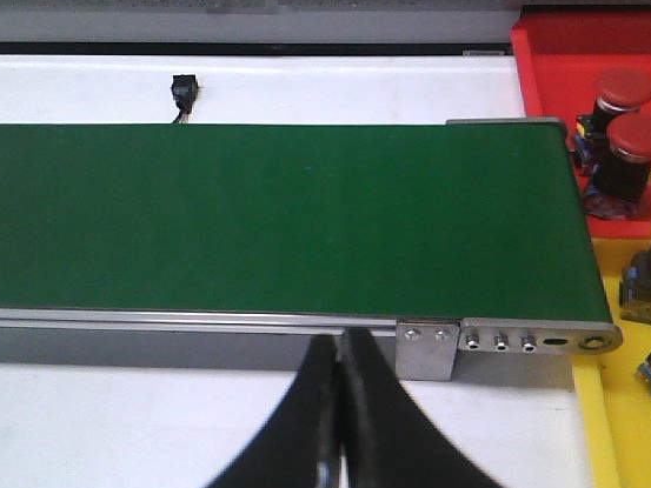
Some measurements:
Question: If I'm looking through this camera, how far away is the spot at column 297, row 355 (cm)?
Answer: 34.4 centimeters

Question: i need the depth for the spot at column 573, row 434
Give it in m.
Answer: 0.326 meters

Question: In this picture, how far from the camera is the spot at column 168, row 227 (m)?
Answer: 0.348 meters

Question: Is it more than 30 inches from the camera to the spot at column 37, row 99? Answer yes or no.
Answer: no

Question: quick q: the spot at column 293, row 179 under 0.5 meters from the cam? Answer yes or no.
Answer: yes

